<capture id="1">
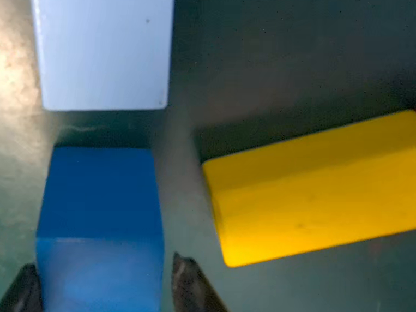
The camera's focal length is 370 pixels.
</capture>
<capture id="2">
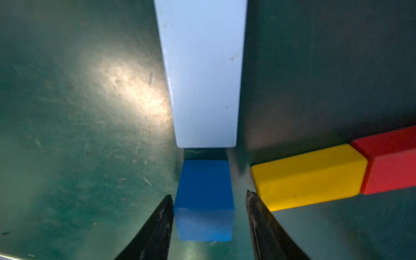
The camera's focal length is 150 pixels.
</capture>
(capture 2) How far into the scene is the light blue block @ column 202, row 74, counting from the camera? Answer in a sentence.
The depth is 2.2 inches.
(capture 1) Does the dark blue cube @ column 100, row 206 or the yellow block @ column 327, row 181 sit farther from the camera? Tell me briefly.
The yellow block, by depth.
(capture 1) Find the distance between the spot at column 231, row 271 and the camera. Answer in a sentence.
It's about 5.7 inches away.
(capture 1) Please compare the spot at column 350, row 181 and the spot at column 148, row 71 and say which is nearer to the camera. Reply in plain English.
The spot at column 148, row 71, by the look of it.
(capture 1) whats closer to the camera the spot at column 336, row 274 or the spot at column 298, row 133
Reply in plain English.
The spot at column 298, row 133, by the look of it.
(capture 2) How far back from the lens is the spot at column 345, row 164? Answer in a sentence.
That's 3.1 inches.
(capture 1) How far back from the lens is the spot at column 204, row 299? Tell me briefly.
Somewhere near 3.4 inches.
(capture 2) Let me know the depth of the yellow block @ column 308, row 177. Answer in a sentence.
The yellow block @ column 308, row 177 sits about 3.2 inches away.
